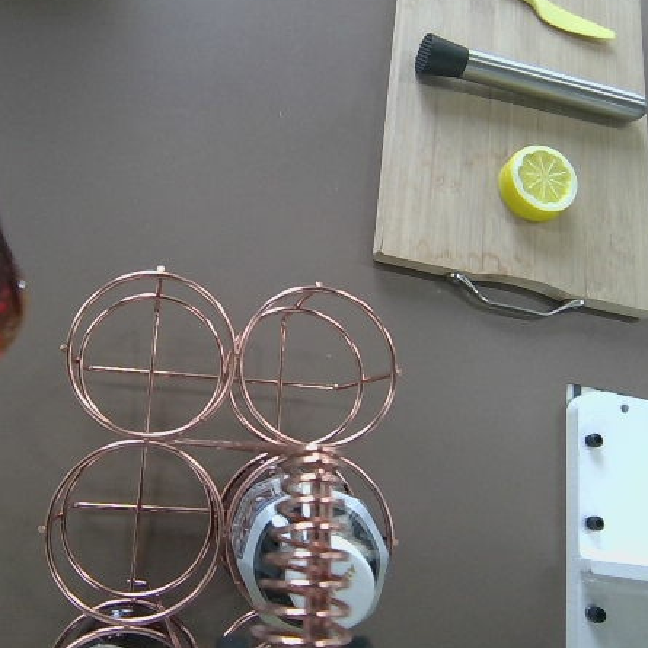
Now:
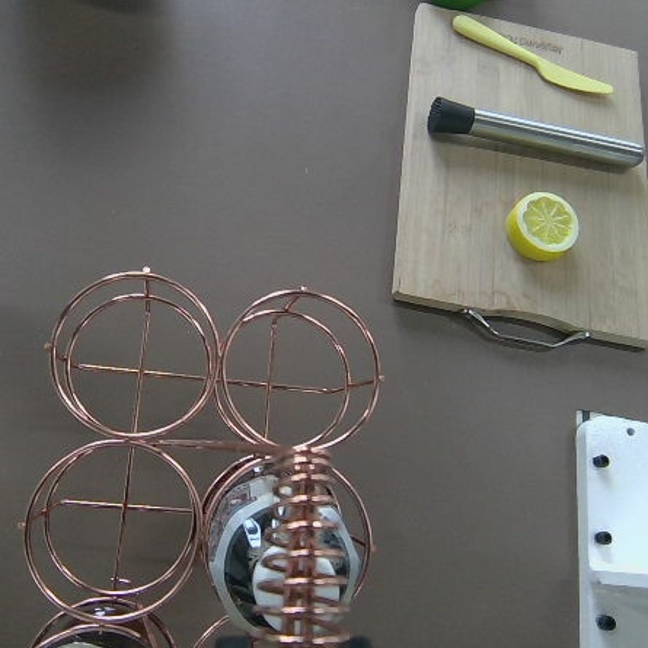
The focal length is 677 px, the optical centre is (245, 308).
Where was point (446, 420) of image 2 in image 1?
[429, 395]
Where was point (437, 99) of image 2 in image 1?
[428, 37]
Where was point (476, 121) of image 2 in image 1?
[470, 63]
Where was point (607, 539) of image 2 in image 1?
[599, 525]
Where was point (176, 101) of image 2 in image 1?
[133, 28]
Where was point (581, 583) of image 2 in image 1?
[569, 571]
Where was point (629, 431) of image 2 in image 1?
[623, 408]
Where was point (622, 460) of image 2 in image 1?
[615, 439]
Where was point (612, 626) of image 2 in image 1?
[602, 618]
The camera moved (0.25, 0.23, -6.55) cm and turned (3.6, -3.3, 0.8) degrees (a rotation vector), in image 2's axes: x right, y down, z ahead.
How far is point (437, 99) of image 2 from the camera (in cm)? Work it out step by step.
Match in image 1: (428, 37)
Lens distortion: small
Without the rotation = (428, 37) rotated by (-3.6, 3.3, -0.8) degrees = (462, 78)
Shift in x = 462 - 437 = 25 px
Pixels from centre = 462 - 245 = 217 px
Depth = (focal length * move right - pixels from centre * move ahead) / shift = (677 * 0.25 - 217 * (-6.55)) / 25 = (169.25 - (-1421.35)) / 25 = 1590.6 / 25 = 63.6 cm
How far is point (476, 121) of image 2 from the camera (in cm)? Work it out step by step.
Match in image 1: (470, 63)
Lens distortion: small
Without the rotation = (470, 63) rotated by (-3.6, 3.3, -0.8) degrees = (506, 102)
Shift in x = 506 - 476 = 30 px
Pixels from centre = 506 - 245 = 261 px
Depth = (focal length * move right - pixels from centre * move ahead) / shift = (677 * 0.25 - 261 * (-6.55)) / 30 = (169.25 - (-1709.55)) / 30 = 1878.8 / 30 = 62.6 cm
